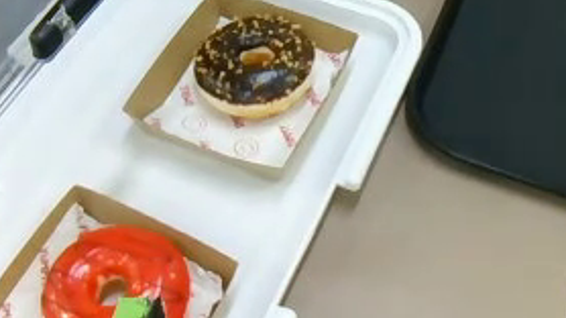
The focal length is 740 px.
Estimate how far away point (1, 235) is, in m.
0.478
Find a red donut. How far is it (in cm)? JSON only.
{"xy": [108, 253], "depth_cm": 44.0}
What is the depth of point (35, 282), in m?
0.450
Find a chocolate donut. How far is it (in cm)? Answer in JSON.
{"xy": [253, 64], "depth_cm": 55.6}
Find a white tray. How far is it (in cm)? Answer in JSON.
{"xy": [64, 135], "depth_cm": 53.4}
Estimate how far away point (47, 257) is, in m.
0.459
